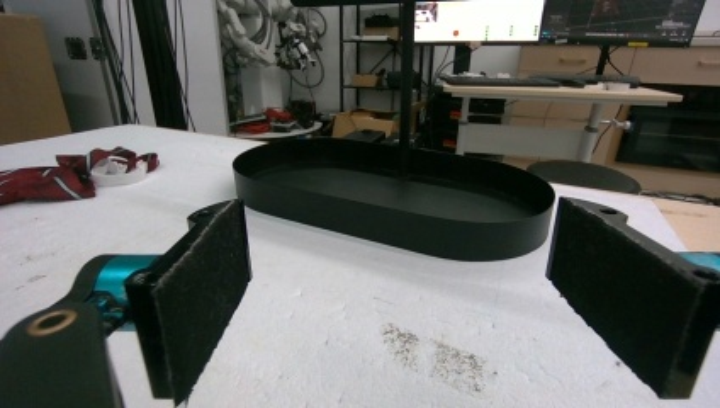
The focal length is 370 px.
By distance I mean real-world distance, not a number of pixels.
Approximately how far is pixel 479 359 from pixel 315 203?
0.165 metres

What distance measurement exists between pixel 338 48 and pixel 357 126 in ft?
3.022

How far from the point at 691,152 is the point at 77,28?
3391 millimetres

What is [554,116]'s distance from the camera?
2297 mm

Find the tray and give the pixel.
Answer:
[391, 199]

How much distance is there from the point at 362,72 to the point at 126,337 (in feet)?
11.278

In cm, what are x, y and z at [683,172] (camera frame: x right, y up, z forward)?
(186.8, 17.8, 211.2)

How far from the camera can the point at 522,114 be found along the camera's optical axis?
2.386 meters

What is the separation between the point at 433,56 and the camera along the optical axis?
10.003ft

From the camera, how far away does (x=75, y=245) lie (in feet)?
0.871

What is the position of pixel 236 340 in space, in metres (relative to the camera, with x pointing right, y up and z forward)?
(-0.061, -0.068, 0.182)

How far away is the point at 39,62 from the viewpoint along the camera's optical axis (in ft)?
5.555

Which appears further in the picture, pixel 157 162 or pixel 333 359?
pixel 157 162

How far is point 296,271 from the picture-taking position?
24.0cm

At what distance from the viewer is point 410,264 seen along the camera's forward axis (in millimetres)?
248

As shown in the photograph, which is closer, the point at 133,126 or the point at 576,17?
the point at 133,126

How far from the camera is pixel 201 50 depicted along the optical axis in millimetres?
2057

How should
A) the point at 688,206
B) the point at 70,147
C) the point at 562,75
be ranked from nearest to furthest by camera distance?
the point at 688,206, the point at 70,147, the point at 562,75
